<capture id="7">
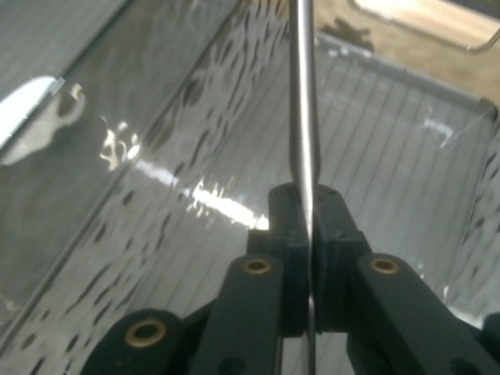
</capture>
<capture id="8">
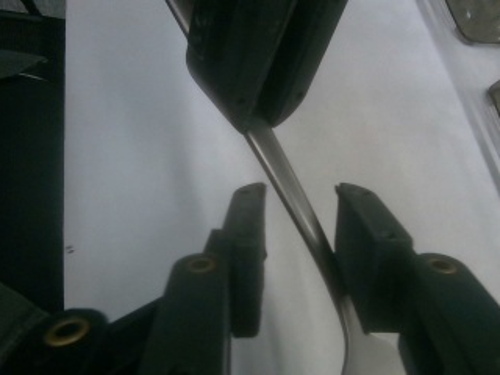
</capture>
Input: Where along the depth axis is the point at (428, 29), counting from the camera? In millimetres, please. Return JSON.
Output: {"answer_mm": 225}
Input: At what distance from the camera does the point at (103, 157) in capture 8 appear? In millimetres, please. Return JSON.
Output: {"answer_mm": 140}
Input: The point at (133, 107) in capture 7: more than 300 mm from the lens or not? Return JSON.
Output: {"answer": false}
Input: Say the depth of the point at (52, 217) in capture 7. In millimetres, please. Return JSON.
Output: {"answer_mm": 164}
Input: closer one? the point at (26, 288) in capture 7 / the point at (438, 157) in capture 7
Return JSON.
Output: {"answer": "point at (26, 288) in capture 7"}
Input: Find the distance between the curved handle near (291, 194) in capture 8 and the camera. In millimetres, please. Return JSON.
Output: {"answer_mm": 82}
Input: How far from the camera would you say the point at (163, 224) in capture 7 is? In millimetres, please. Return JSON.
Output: {"answer_mm": 177}
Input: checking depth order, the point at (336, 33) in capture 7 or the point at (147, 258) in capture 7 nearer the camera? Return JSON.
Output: {"answer": "point at (147, 258) in capture 7"}
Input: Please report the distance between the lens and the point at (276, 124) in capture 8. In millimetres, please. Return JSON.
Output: {"answer_mm": 100}
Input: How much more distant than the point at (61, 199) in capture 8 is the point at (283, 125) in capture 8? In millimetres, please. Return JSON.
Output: {"answer_mm": 36}
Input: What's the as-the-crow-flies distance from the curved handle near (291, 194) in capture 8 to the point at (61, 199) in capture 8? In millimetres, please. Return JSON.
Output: {"answer_mm": 94}
